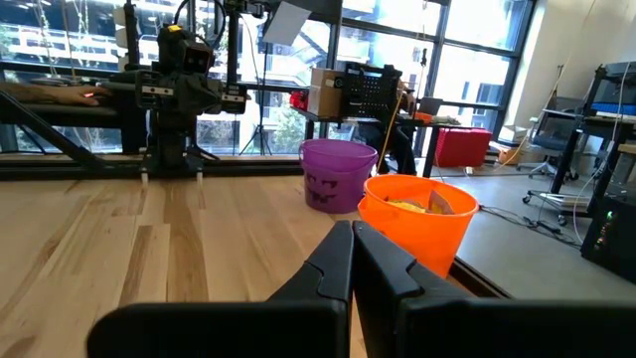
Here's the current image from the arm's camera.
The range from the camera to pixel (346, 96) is 8.0 feet.
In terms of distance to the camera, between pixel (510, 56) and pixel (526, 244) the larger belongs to pixel (510, 56).
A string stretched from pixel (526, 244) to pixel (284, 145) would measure 8.7 feet.
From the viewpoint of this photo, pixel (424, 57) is 13.6 feet away.
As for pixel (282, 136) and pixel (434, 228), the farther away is pixel (282, 136).
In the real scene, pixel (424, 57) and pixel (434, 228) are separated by 14.1 feet, point to point.
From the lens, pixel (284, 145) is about 12.8 feet away.
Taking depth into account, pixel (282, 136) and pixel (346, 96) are 5.1 feet apart.
